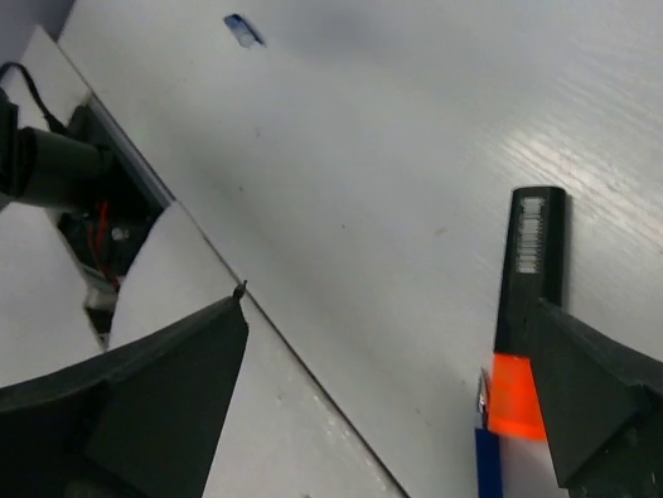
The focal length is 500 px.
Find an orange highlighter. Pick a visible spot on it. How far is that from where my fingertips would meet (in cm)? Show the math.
Where the fingertips would meet: pixel (383, 309), depth: about 14.9 cm
Orange highlighter: pixel (536, 231), depth: about 20.8 cm
Ahead = object depth - fingertip depth = 20.8 - 14.9 = 5.9 cm
Right of the fingertips: about 6.2 cm
Down from the fingertips: about -2.5 cm
Distance = sqrt(ahead^2 + right^2 + down^2) = sqrt(5.9^2 + 6.2^2 + (-2.5)^2) = 8.9 cm
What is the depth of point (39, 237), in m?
0.503
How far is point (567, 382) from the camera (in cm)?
11.1
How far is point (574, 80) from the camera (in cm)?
22.1
